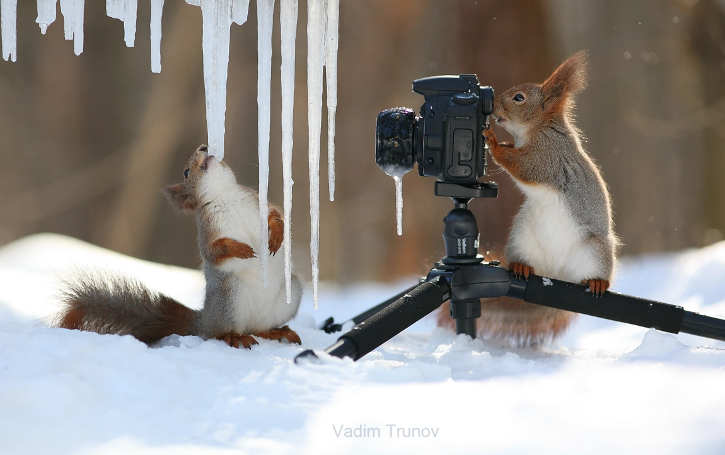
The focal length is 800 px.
Input: How wide should I open the fingers to get around the tripod leg at [388, 320]? I need it in cm. Leave out the unit.
Output: 2.4
Input: Depth estimate for the camera lens at [395, 140], please. I need it in cm. Leave out the unit.
Output: 75.0
Input: open gripper how much for the squirrel at [550, 205]? I need it in cm. Leave out the unit.
Output: 8.5
